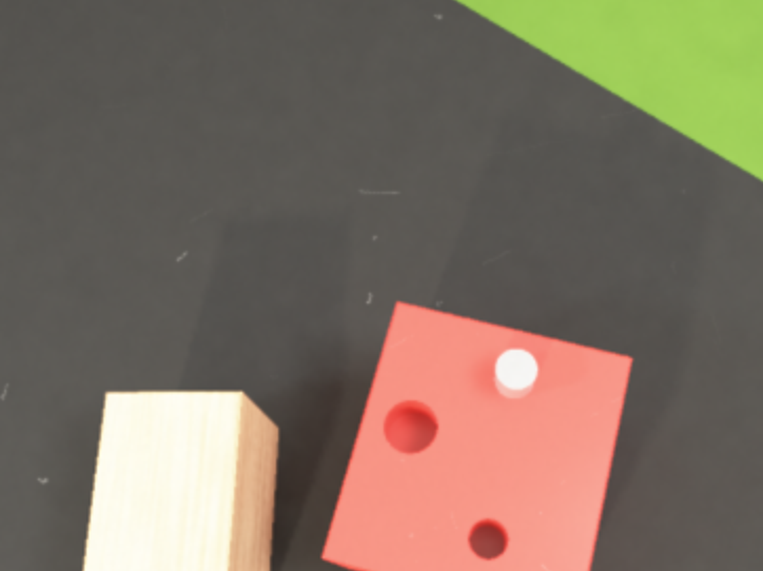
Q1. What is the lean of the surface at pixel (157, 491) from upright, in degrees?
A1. Approximately 90 degrees

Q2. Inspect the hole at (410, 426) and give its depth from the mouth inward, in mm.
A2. Approximately 18 mm

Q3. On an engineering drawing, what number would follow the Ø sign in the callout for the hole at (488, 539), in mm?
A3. Approximately 13 mm

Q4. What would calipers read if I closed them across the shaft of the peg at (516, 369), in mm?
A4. Approximately 13 mm

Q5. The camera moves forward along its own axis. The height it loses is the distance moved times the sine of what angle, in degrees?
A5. Approximately 68 degrees

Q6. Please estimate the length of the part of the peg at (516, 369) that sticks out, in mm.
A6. Approximately 13 mm

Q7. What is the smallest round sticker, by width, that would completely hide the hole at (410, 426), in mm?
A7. Approximately 18 mm

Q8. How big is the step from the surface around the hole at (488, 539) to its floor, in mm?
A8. Approximately 23 mm

